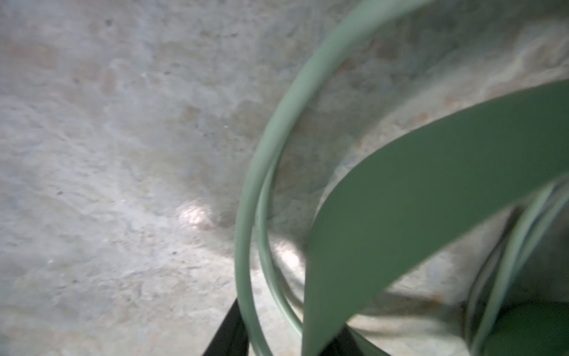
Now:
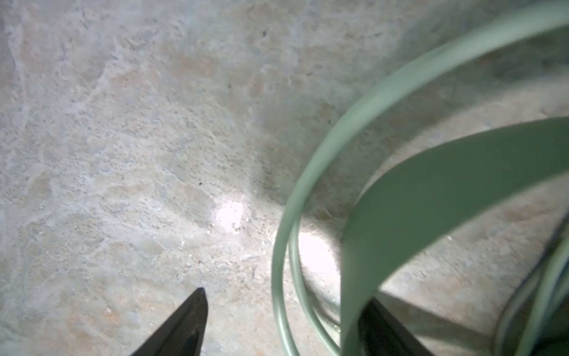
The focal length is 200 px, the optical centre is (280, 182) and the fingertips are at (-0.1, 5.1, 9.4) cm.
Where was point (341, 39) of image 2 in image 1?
[196, 36]
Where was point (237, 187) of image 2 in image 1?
[105, 197]
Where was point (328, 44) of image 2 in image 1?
[183, 41]
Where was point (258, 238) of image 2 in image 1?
[138, 252]
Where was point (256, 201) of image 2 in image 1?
[129, 212]
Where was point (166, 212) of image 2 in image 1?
[22, 227]
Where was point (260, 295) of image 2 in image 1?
[151, 313]
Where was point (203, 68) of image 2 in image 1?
[40, 58]
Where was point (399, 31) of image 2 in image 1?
[255, 33]
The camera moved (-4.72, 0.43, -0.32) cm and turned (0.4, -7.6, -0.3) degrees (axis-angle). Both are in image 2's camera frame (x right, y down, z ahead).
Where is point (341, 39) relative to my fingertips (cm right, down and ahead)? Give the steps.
Match in image 1: (196, 36)
Lens distortion: small
Without the rotation = (196, 36) rotated by (-0.4, 7.6, 0.3) degrees = (227, 44)
Parallax in x = 227 - 341 = -114 px
Pixels from centre = 227 - 280 = -53 px
Depth = (focal length · move right - pixels from centre · move ahead) / parallax = (200 · (-4.72) - (-53) · (-0.32)) / (-114) = (-944 - 16.96) / (-114) = -960.96 / (-114) = 8.4 cm
Right of the camera ≈ 2.6 cm
Down from the camera ≈ -5.7 cm
From the fingertips = (right, down, depth) - fingertips = (2.6, -5.7, 8.4) - (-0.1, 5.1, 9.4) = (2.7, -10.8, -1.0) cm
Would closing now pinch that exact spot? no
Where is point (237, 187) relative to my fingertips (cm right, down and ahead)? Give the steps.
Match in image 1: (105, 197)
Lens distortion: small
Without the rotation = (105, 197) rotated by (-0.4, 7.6, 0.3) degrees = (147, 196)
Parallax in x = 147 - 237 = -90 px
Pixels from centre = 147 - 280 = -133 px
Depth = (focal length · move right - pixels from centre · move ahead) / parallax = (200 · (-4.72) - (-133) · (-0.32)) / (-90) = (-944 - 42.56) / (-90) = -986.56 / (-90) = 11.0 cm
Right of the camera = (x - centre x) · depth / focal length = (237 - 280) · 11.0 / 200 = -2.4 cm
Down from the camera = (y - centre y) · depth / focal length = (187 - 182) · 11.0 / 200 = 0.3 cm
From the fingertips = (right, down, depth) - fingertips = (-2.4, 0.3, 11.0) - (-0.1, 5.1, 9.4) = (-2.3, -4.8, 1.6) cm
Would closing now pinch that exact spot? no
